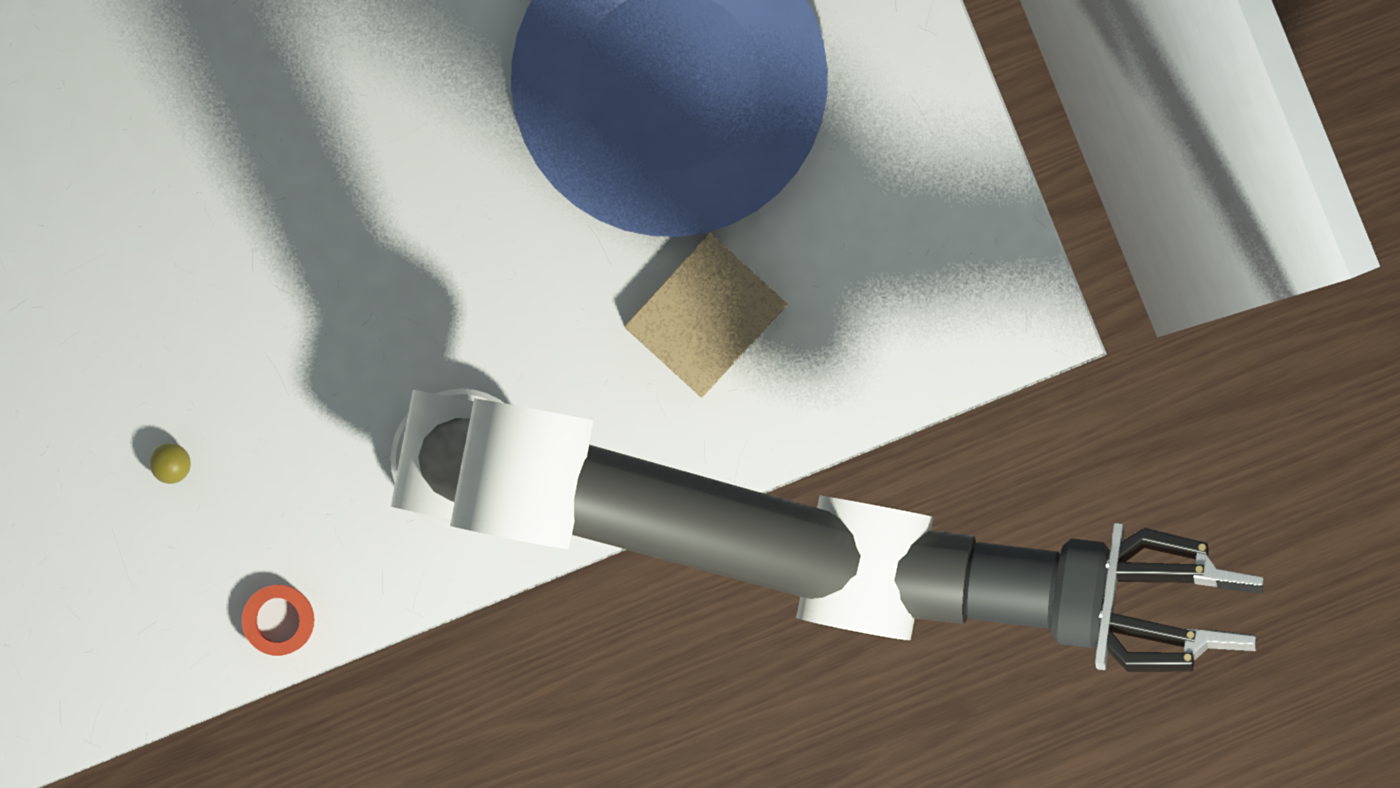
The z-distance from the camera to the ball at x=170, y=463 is 3.7 meters.
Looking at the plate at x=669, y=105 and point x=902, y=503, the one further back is point x=902, y=503.
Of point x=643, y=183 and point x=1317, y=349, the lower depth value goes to point x=643, y=183.
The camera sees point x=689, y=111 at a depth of 3.7 meters.
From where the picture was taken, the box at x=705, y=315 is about 3.7 meters away.
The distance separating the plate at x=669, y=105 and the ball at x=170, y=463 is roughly 0.4 meters.
